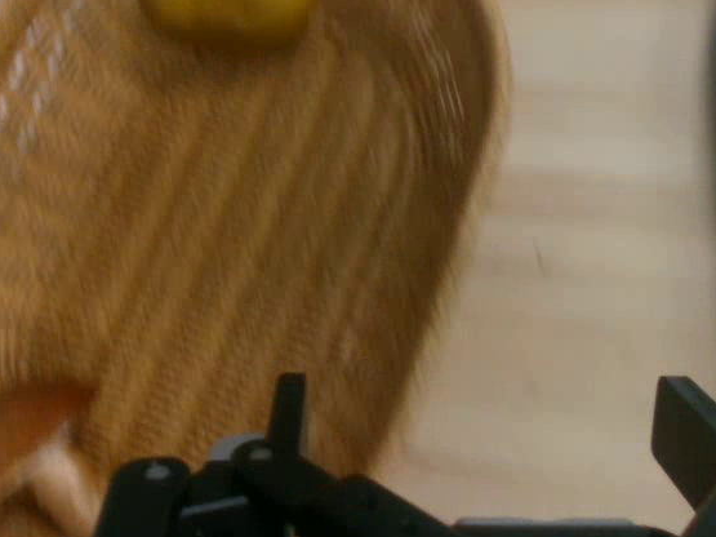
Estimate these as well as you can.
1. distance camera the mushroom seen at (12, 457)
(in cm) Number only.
36.7
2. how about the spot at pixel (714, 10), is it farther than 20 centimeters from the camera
yes
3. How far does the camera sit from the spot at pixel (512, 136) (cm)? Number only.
41.0
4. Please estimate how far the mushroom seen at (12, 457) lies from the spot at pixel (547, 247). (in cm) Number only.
27.5
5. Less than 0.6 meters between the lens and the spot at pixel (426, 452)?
yes
